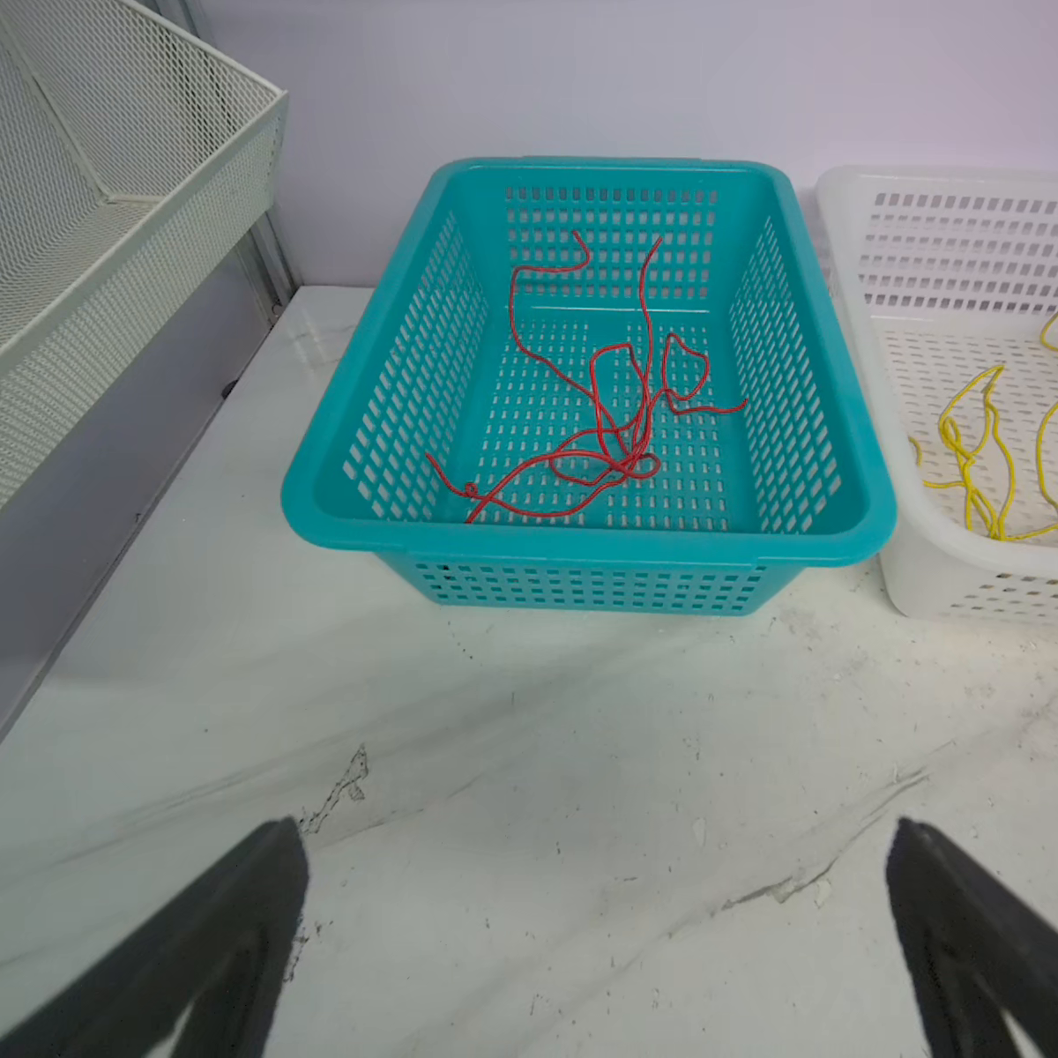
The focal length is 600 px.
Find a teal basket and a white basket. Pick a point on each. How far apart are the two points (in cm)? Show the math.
Teal basket: pixel (767, 497), depth ≈ 35.1 cm
White basket: pixel (961, 251), depth ≈ 46.7 cm
Offset in the image plane ≈ 26.1 cm
Depth offset = 46.7 - 35.1 = 11.6 cm
Straight-line distance = √(offset in the image plane² + depth offset²) = √(26.1² + 11.6²) = 28.6 cm
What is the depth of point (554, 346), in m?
0.484
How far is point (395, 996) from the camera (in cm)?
23.5
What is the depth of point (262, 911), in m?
0.082
